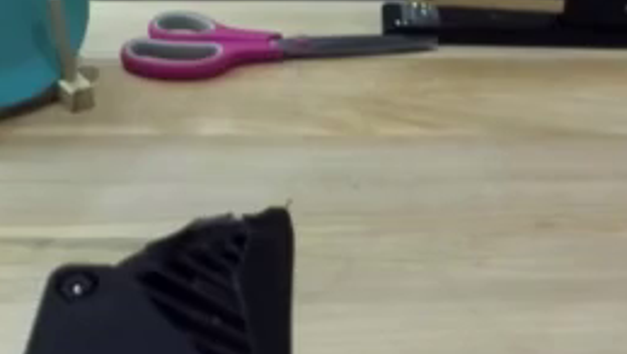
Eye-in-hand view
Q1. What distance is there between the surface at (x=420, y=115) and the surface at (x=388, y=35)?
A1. 9.0 centimeters

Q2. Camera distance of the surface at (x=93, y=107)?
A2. 53.4 centimeters

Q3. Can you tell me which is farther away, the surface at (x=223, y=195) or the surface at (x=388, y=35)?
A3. the surface at (x=388, y=35)

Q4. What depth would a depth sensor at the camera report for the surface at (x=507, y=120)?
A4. 53.3 centimeters

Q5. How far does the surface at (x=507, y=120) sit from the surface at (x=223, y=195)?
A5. 18.2 centimeters

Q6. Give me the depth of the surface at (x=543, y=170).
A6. 49.4 centimeters

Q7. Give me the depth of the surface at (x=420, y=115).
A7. 53.6 centimeters

